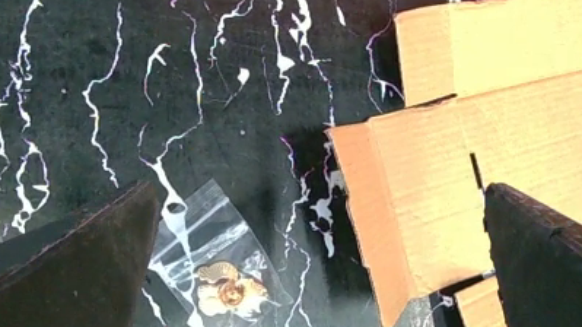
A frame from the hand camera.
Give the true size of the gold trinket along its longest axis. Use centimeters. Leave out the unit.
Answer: 3.0
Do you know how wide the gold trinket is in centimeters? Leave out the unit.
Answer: 2.1
